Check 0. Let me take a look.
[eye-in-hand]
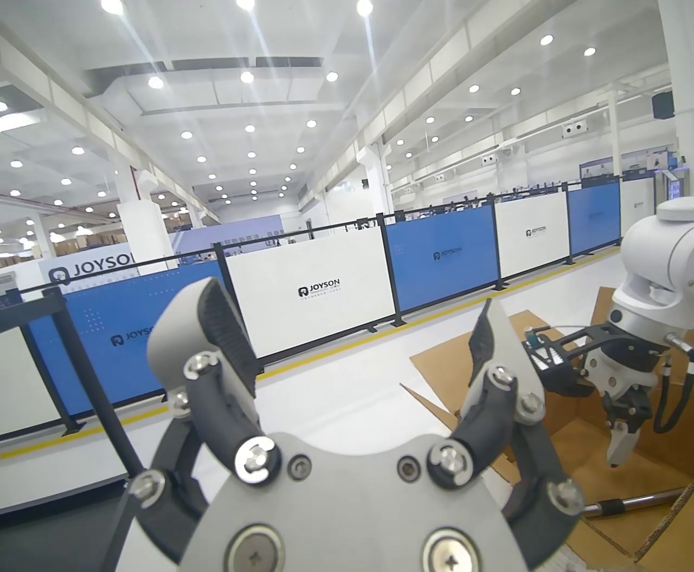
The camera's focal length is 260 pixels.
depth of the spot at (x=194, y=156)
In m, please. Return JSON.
{"result_m": 10.67}
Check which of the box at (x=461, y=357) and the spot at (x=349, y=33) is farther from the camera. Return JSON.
{"result": "spot at (x=349, y=33)"}
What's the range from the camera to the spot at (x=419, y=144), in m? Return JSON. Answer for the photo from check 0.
{"result_m": 12.14}
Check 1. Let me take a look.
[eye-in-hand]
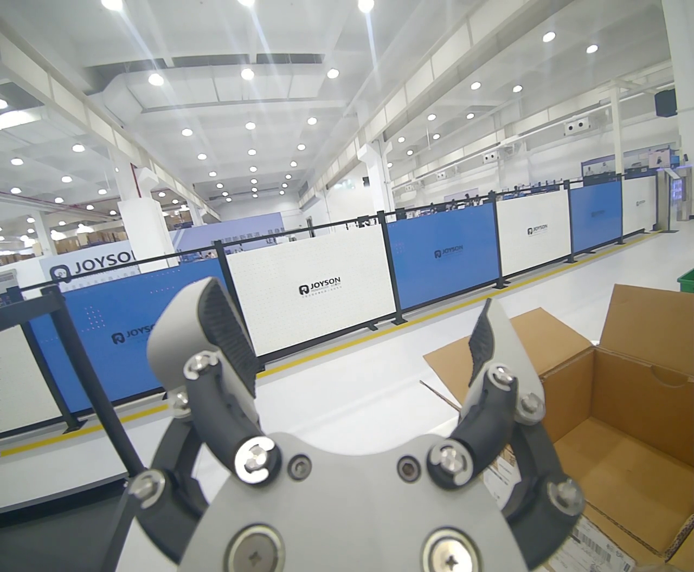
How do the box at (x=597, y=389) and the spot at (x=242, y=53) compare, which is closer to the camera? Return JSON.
{"result": "box at (x=597, y=389)"}
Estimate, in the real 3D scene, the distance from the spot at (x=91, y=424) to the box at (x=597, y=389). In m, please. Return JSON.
{"result_m": 3.06}
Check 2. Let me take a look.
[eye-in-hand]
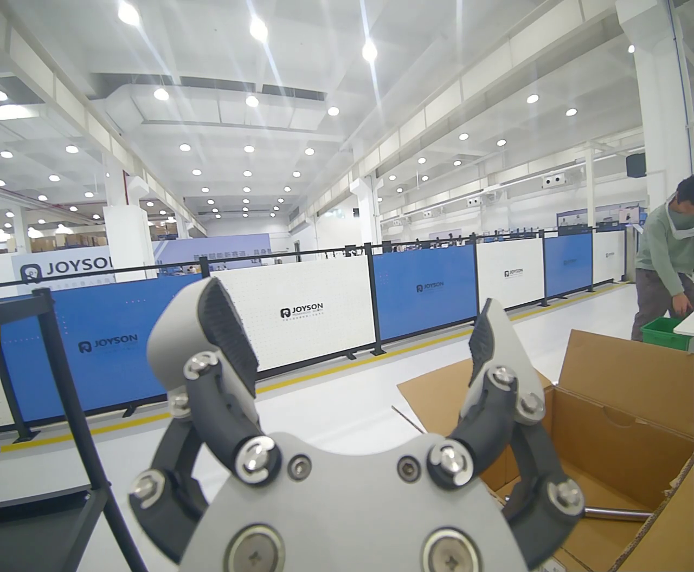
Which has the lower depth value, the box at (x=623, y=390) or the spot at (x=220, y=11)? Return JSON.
{"result": "box at (x=623, y=390)"}
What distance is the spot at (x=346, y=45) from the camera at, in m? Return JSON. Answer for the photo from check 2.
{"result_m": 4.60}
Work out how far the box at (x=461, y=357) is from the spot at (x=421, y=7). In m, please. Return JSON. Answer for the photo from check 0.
{"result_m": 9.63}
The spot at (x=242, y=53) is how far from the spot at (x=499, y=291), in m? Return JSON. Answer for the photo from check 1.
{"result_m": 6.04}
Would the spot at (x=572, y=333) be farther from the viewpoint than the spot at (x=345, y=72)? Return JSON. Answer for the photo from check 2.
{"result": false}
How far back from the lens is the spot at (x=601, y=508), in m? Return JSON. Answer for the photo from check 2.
{"result_m": 0.36}
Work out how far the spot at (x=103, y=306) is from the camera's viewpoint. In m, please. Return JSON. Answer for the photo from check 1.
{"result_m": 1.87}
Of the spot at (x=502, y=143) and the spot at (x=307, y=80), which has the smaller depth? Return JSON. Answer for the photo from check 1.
{"result": "spot at (x=307, y=80)"}
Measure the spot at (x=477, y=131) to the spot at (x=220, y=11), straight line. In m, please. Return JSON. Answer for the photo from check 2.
{"result_m": 6.38}
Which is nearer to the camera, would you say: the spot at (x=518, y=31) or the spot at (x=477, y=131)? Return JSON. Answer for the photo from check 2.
{"result": "spot at (x=518, y=31)"}
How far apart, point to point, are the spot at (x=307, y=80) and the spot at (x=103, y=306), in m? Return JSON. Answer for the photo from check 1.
{"result_m": 6.12}
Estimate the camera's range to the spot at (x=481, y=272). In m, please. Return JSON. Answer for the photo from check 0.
{"result_m": 3.07}
